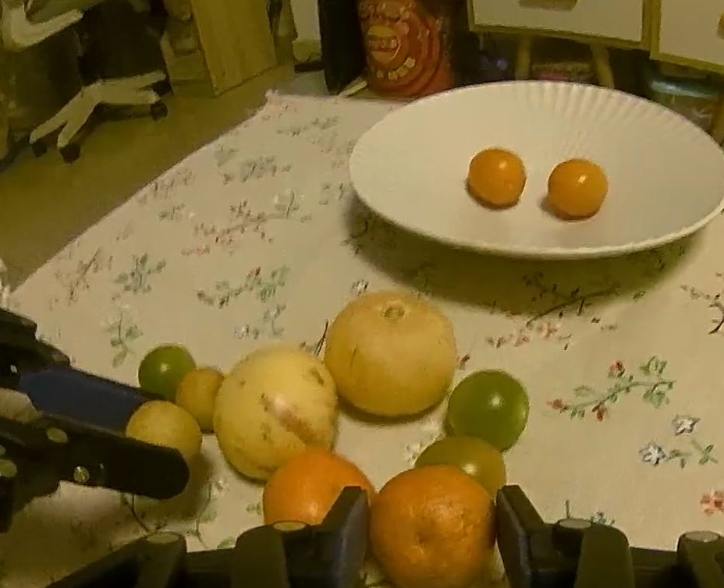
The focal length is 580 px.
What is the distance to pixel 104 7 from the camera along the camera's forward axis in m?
1.761

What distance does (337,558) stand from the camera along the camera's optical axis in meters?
0.099

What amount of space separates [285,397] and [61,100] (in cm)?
214.2

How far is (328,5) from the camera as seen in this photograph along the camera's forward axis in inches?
51.14

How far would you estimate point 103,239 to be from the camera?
0.396 meters

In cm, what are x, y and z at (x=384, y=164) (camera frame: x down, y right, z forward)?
(-7.5, 1.2, 33.4)

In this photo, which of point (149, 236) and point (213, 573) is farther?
point (149, 236)

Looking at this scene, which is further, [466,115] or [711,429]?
[466,115]

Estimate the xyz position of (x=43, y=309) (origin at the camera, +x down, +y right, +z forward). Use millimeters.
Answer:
(4, -212, 344)

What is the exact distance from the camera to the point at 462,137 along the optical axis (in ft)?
1.212

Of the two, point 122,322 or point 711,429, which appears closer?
point 711,429

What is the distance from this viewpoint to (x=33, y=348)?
19.1 cm

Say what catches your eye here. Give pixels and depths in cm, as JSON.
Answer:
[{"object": "office chair", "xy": [45, 9], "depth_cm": 141.7}]

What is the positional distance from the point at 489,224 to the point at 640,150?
115 mm

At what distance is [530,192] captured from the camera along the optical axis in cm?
33.6

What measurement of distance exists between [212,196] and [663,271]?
0.300 meters

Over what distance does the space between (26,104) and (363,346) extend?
2.186 meters

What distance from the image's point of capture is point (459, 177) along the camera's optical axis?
347mm
